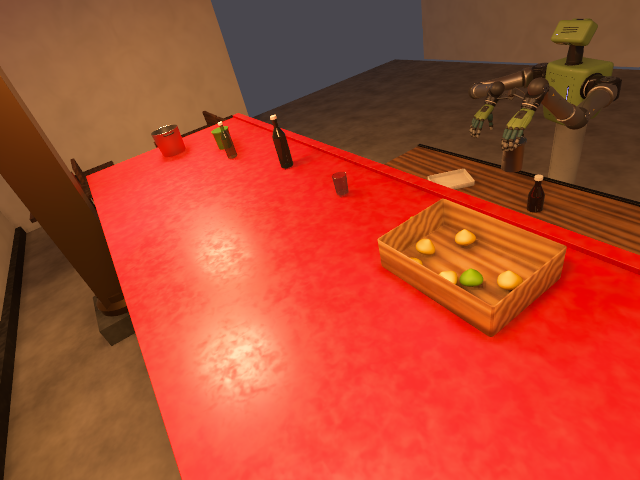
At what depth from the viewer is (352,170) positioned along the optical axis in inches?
77.44

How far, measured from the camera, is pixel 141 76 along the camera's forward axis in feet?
16.793

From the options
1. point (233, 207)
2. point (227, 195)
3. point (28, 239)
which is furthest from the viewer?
point (28, 239)

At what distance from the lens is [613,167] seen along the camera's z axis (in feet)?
11.162

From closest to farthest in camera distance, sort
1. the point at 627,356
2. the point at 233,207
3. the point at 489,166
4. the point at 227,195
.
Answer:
the point at 627,356, the point at 233,207, the point at 227,195, the point at 489,166

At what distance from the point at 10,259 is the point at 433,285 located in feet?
16.473

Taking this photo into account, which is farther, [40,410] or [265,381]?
[40,410]

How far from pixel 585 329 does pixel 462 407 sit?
1.292ft

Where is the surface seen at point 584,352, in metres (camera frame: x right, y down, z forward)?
(0.642, 0.273, 0.907)

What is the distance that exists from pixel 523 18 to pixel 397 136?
330.3 cm

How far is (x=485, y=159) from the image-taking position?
4.019m

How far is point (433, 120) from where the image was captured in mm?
5197

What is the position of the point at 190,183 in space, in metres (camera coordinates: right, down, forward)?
(-0.798, -0.348, 2.303)

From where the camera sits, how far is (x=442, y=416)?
85.8 centimetres

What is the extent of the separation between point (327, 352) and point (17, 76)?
5428 millimetres

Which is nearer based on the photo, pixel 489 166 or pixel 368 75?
pixel 489 166

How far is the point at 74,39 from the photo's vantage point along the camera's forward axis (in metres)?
4.584

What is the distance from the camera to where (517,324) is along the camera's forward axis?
1.009 metres

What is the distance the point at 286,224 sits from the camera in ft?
5.499

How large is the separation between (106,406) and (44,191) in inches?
57.43

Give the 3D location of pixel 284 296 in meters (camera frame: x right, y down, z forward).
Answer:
(-0.123, 0.196, 1.298)

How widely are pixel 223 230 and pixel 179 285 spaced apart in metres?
0.369

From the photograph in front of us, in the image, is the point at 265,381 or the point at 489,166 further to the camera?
the point at 489,166
